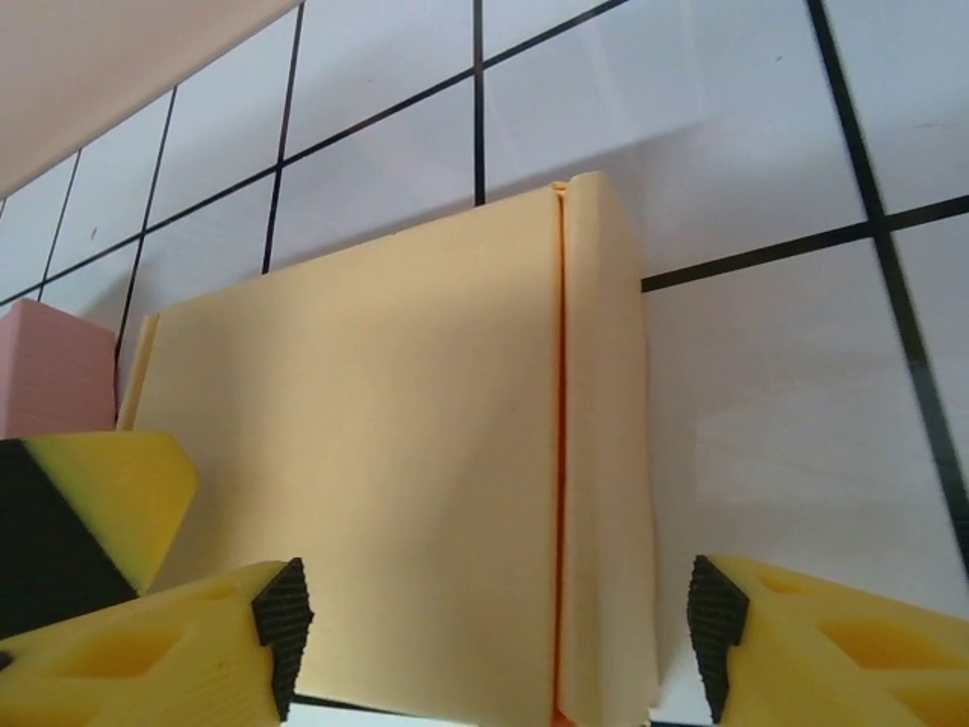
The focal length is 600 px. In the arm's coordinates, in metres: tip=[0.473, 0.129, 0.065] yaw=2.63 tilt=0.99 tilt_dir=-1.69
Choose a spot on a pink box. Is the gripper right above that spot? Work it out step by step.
Pink box: pixel (55, 355)
Spot straight below the gripper: (521, 593)
Offset right in the picture ≈ -0.220 m
Offset up in the picture ≈ 0.104 m
Picture right, in the arm's axes = (cos(yaw), sin(yaw)) = (cos(2.63), sin(2.63)) = (-0.872, 0.490)
Picture up, in the arm's axes = (-sin(yaw), cos(yaw)) = (-0.490, -0.872)
Move = offset right × picture right + offset up × picture up = -0.220 × (-0.872, 0.490) + 0.104 × (-0.490, -0.872) = (0.141, -0.198) m
New position = tip + move = (0.473, 0.129) + (0.141, -0.198) = (0.614, -0.069) m
Length of the move = √(0.141² + (-0.198)²) = 0.243 m
Lined up (within 0.02 m)? 0.243 ≥ 0.02, so no
